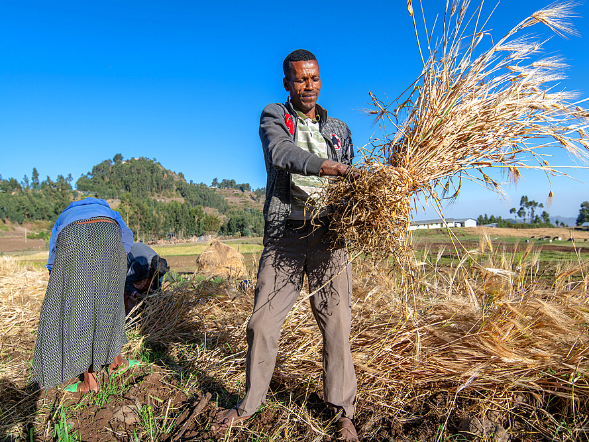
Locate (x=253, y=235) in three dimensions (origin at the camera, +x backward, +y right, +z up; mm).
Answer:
(-49673, -5718, -2052)

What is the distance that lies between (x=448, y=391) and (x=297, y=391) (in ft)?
3.15

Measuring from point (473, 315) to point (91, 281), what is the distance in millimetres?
2715

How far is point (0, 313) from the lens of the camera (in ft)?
12.7

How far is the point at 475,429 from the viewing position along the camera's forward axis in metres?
1.74

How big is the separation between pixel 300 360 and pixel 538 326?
170cm

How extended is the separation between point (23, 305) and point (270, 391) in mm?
3392

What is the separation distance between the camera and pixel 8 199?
68.2m

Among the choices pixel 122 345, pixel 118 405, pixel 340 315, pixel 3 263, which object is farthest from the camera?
pixel 3 263

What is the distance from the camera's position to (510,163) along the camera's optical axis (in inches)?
64.8

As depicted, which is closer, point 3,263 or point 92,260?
point 92,260

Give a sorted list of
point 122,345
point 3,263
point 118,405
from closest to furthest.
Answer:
point 118,405 < point 122,345 < point 3,263

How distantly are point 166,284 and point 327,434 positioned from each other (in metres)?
3.10

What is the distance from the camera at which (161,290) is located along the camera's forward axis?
4.04 metres

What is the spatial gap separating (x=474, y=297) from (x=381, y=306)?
1105 mm

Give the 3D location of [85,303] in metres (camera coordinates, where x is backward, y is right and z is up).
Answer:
(-2.41, -1.40, -0.55)

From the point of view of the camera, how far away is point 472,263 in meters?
2.71

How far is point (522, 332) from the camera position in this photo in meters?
2.27

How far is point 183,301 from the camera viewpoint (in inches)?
152

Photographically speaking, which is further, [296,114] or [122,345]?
[122,345]

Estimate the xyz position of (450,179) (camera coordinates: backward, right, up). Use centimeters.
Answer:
(-165, 75, 20)

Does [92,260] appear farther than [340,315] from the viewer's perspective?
Yes

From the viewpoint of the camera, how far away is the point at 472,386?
206cm
